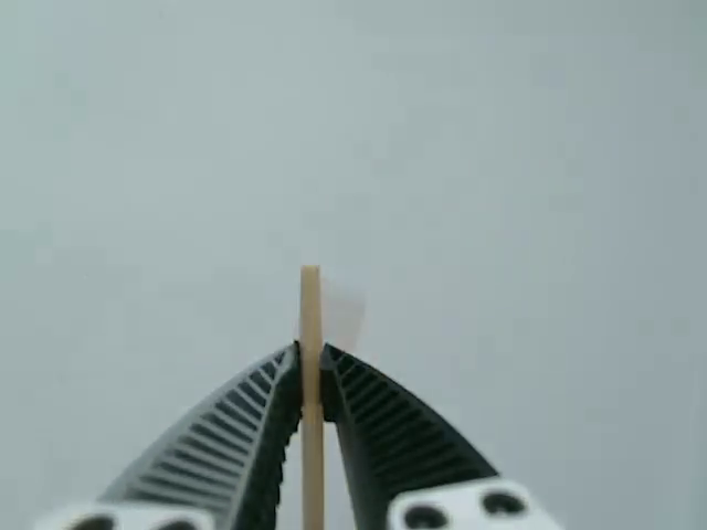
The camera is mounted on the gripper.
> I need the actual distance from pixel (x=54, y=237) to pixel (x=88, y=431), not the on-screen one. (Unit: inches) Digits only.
5.8
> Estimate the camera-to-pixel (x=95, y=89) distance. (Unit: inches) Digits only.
14.5
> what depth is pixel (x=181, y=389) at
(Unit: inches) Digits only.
15.4
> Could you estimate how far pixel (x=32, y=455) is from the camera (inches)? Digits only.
14.5
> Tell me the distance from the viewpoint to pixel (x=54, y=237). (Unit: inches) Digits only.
14.5
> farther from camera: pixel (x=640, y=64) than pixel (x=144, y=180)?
yes
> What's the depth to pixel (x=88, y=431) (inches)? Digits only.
14.8
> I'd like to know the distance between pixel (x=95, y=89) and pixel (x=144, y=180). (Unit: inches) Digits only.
2.8
